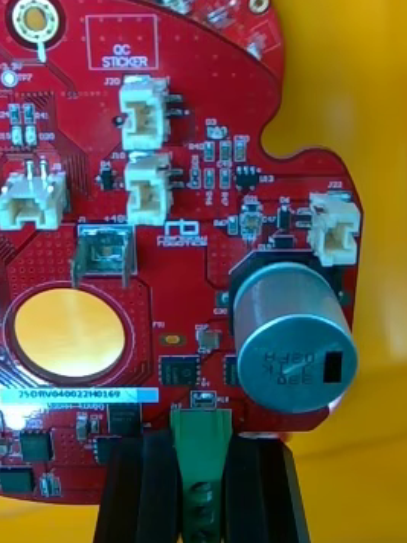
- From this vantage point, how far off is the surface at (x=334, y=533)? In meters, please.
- 0.273 m.
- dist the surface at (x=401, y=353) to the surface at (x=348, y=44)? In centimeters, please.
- 14.1 cm.
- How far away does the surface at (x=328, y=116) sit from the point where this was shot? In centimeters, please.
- 22.6 cm.
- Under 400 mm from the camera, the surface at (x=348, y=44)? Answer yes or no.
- Yes.
